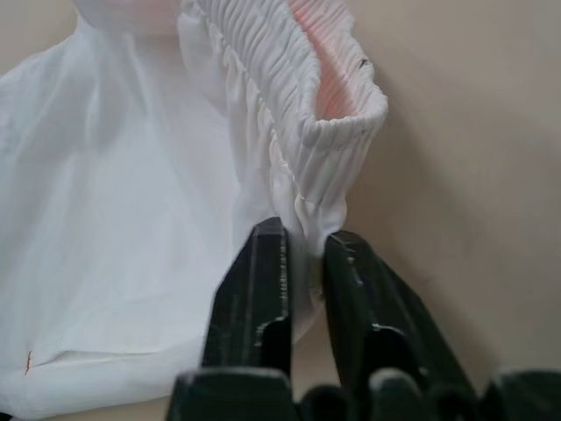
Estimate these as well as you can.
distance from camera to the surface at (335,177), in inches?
It's 3.1 in away.
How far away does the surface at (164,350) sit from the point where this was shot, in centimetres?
Around 14.2 cm.
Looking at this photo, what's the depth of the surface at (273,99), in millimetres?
It's about 93 mm away.
